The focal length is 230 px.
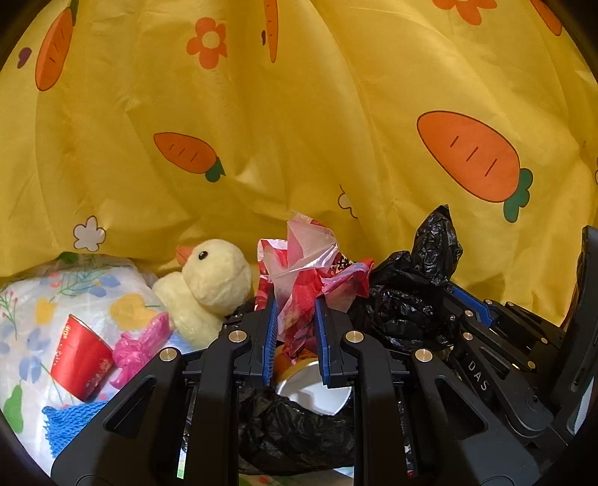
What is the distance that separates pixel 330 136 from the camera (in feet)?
0.862

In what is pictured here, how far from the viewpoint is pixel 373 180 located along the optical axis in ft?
0.872

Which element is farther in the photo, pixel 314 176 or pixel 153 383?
pixel 314 176

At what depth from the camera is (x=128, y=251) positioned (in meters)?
0.346

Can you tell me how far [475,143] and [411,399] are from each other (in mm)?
232

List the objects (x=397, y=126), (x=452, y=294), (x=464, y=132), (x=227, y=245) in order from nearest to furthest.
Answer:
(x=452, y=294)
(x=464, y=132)
(x=397, y=126)
(x=227, y=245)

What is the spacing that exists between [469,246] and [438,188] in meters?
0.084

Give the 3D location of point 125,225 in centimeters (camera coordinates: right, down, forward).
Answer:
(-30.0, -2.3, 31.7)

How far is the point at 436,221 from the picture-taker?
148 millimetres

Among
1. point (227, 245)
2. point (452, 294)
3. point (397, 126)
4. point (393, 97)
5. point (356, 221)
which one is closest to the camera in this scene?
point (452, 294)

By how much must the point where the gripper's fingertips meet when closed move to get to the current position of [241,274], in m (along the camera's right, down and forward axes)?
(-0.094, 0.029, 0.256)

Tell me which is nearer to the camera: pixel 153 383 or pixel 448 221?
pixel 153 383

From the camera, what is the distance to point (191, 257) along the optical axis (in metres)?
0.376

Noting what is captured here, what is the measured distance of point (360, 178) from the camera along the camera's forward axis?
26.8 cm

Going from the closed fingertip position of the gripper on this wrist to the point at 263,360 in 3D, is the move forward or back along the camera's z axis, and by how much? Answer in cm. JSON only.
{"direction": "back", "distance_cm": 6.1}

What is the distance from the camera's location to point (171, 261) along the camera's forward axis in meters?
0.461

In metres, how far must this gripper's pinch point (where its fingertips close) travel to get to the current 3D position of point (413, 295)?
0.090

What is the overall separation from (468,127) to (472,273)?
0.188m

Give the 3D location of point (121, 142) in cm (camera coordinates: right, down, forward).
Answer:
(-30.9, -16.9, 28.9)

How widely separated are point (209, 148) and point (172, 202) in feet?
0.463

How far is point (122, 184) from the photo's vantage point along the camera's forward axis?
0.307 meters

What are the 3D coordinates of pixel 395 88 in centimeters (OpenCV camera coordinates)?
(10.5, -15.9, 18.7)

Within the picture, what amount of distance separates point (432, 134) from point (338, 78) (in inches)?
4.66

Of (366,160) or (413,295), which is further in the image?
(366,160)

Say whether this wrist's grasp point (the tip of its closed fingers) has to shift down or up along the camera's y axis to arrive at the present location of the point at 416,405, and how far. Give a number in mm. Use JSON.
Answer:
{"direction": "down", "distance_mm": 18}

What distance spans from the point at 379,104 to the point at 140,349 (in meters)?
0.378

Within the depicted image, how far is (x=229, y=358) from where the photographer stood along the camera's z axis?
0.216 feet
